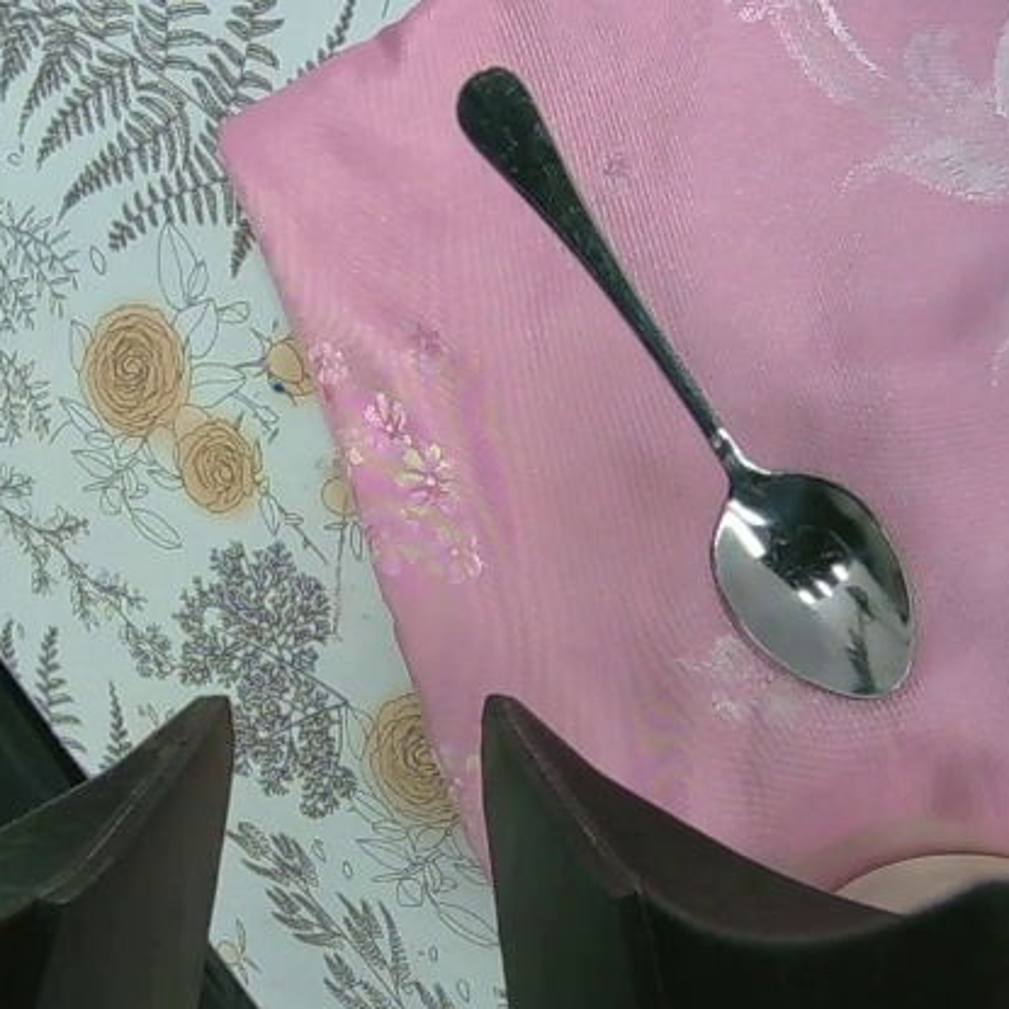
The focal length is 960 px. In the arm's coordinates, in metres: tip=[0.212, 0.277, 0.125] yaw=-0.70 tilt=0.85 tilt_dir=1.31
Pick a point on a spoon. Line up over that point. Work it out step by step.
Spoon: pixel (808, 570)
Going straight down, the gripper lands at: (528, 628)
Error right in the image ≈ 0.063 m
Error up in the image ≈ 0.017 m
Image right, in the arm's axes = (cos(yaw), sin(yaw)) = (cos(-0.70), sin(-0.70)) = (0.765, -0.644)
Image up, in the arm's axes = (-sin(yaw), cos(yaw)) = (0.644, 0.765)
Move = error right × image right + error up × image up = 0.063 × (0.765, -0.644) + 0.017 × (0.644, 0.765) = (0.059, -0.028) m
Goal = tip + move = (0.212, 0.277) + (0.059, -0.028) = (0.271, 0.249) m
Distance to move = √(0.059² + (-0.028)²) = 0.065 m
Lined up to begin with (within 0.02 m)? 0.065 ≥ 0.02, so no
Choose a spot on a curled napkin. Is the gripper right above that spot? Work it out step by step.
Curled napkin: pixel (866, 207)
Going straight down, the gripper lands at: (528, 628)
Error right in the image ≈ 0.069 m
Error up in the image ≈ 0.093 m
Image right, in the arm's axes = (cos(yaw), sin(yaw)) = (cos(-0.70), sin(-0.70)) = (0.765, -0.644)
Image up, in the arm's axes = (-sin(yaw), cos(yaw)) = (0.644, 0.765)
Move = error right × image right + error up × image up = 0.069 × (0.765, -0.644) + 0.093 × (0.644, 0.765) = (0.113, 0.027) m
Goal = tip + move = (0.212, 0.277) + (0.113, 0.027) = (0.325, 0.304) m
Distance to move = √(0.113² + 0.027²) = 0.116 m
Lined up (within 0.02 m)? 0.116 ≥ 0.02, so no
